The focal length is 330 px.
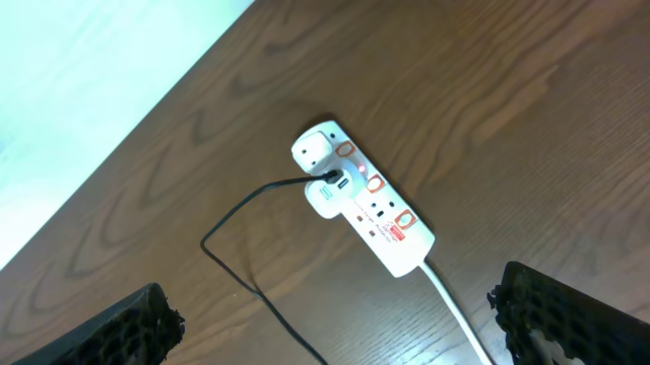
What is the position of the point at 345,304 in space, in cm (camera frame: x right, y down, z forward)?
(3.0, 15.8, 41.8)

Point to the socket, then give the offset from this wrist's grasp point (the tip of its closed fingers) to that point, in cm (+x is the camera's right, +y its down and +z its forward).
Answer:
(366,212), offset (5.2, 0.2, 29.4)

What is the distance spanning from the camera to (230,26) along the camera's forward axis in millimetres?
477

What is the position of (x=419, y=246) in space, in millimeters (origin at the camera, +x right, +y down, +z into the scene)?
(110, 75, 372)

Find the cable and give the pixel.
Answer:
[249, 198]

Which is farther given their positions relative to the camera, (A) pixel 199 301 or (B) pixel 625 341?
(A) pixel 199 301

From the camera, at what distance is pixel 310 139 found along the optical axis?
1.327 ft

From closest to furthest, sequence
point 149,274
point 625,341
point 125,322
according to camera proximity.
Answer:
point 625,341 < point 125,322 < point 149,274

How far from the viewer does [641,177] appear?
336 millimetres

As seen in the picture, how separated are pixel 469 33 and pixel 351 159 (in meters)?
0.206

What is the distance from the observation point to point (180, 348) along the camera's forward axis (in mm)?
487

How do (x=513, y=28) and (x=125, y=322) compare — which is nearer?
(x=125, y=322)

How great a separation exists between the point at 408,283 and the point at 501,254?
0.109m

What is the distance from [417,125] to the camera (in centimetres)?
40.3

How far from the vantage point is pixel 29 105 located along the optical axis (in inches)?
15.18

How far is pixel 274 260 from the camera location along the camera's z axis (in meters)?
0.448

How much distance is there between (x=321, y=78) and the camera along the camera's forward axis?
436mm

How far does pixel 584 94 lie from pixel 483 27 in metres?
0.132

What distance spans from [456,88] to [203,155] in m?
0.355
